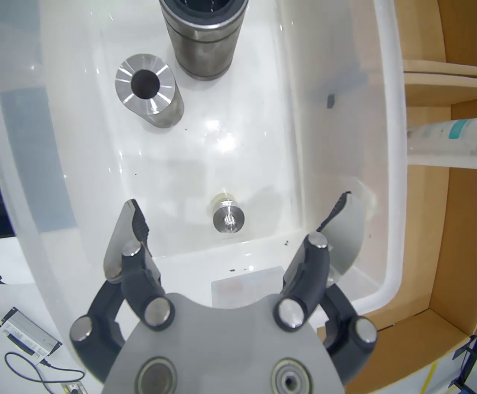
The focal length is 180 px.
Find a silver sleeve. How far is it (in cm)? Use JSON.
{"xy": [149, 91], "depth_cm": 11.7}
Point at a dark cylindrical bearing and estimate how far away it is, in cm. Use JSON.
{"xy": [203, 37], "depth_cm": 9.9}
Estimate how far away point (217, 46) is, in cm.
11.0
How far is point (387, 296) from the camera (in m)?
0.107
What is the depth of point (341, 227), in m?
0.085
